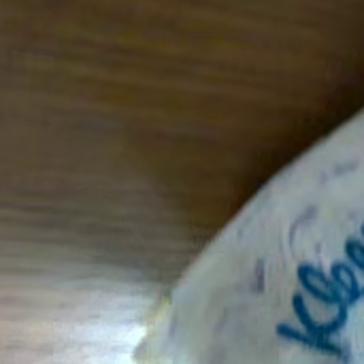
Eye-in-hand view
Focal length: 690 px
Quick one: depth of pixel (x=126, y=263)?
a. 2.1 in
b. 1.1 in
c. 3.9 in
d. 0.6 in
c. 3.9 in
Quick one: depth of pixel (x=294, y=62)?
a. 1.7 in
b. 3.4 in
b. 3.4 in
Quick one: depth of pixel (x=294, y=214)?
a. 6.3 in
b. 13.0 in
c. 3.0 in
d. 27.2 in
c. 3.0 in
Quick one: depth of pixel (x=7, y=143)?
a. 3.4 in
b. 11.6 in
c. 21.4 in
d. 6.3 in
a. 3.4 in
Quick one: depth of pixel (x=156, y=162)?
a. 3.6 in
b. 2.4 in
a. 3.6 in
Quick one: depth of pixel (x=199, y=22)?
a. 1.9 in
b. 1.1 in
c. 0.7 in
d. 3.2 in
d. 3.2 in
